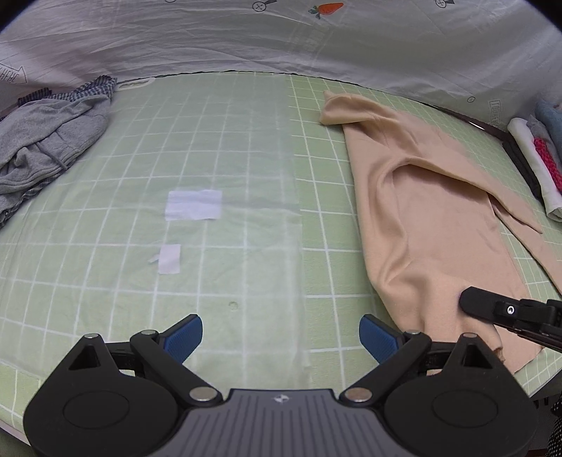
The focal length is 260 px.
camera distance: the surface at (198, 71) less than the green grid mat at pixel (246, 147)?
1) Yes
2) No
2)

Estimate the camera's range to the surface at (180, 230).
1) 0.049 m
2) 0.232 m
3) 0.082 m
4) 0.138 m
2)

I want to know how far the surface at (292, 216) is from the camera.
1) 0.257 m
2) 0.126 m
1)

